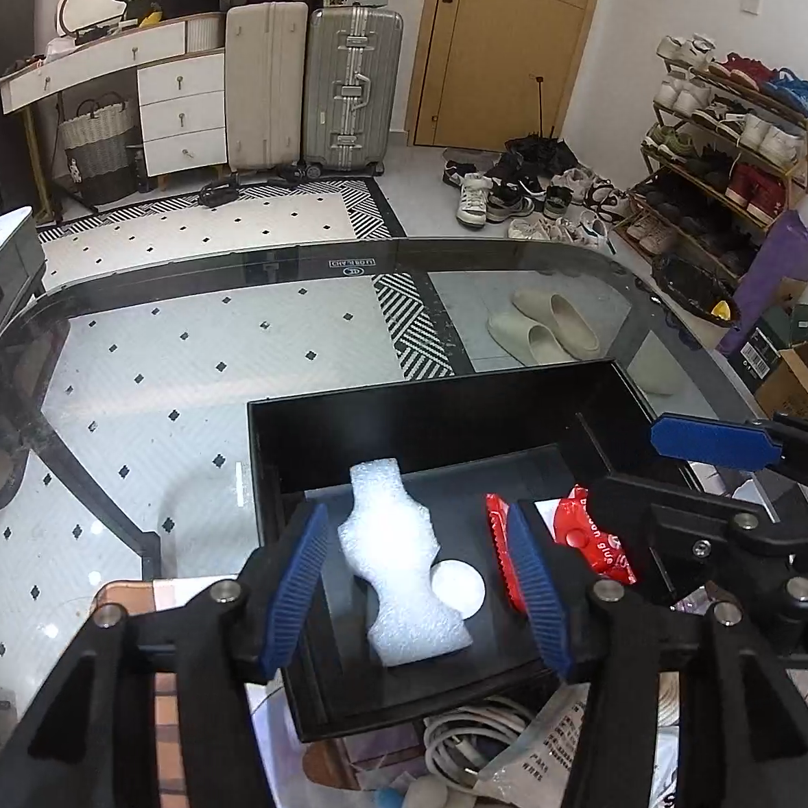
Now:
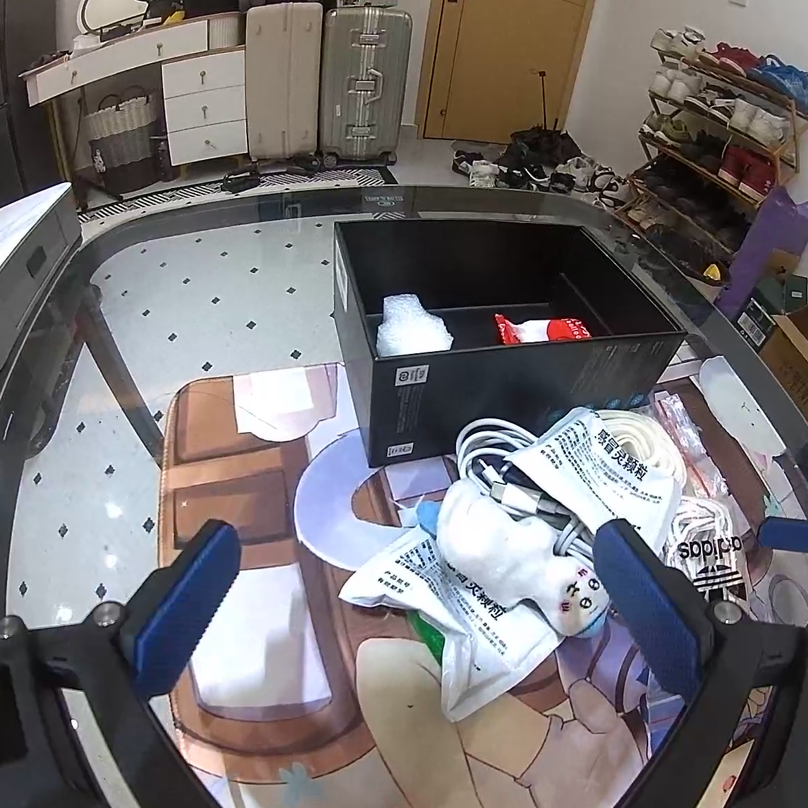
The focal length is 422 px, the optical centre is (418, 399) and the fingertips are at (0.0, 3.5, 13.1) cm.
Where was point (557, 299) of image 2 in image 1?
[568, 440]
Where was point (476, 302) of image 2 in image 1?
[470, 456]
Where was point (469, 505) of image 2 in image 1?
out of view
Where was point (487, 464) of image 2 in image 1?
[461, 739]
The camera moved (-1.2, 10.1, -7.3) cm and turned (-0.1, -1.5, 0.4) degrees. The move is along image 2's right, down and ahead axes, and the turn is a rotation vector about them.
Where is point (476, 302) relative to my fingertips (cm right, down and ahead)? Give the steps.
Match in image 1: (470, 456)
Lens distortion: small
Without the rotation = (470, 456) rotated by (0.1, 1.5, -0.4) degrees = (482, 455)
Shift in y = 455 - 302 = 153 px
Pixels from centre = 455 - 399 = 56 px
Depth = (focal length * move down - pixels from centre * move ahead) / shift = (422 * 10.1 - 56 * (-7.3)) / 153 = (4262.2 - (-408.8)) / 153 = 4671 / 153 = 30.5 cm
Right of the camera ≈ 4.3 cm
Down from the camera ≈ -7.2 cm
Offset = (right, down, depth) - fingertips = (4.3, -7.2, 30.5) - (0.0, 3.5, 13.1) = (4.3, -10.7, 17.4) cm
Between the fingers? no
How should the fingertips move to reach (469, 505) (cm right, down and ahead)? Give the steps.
Match in image 1: out of view, so can't triangulate
Depth ≈ 15.9 cm
Right of the camera = (x - centre x) * depth / focal length = (469 - 418) * 15.9 / 422 = 1.9 cm
Down from the camera = (y - centre y) * depth / focal length = (505 - 399) * 15.9 / 422 = 4.0 cm
Offset = (right, down, depth) - fingertips = (1.9, 4.0, 15.9) - (0.0, 3.5, 13.1) = (1.9, 0.5, 2.8) cm
Between the fingers? no
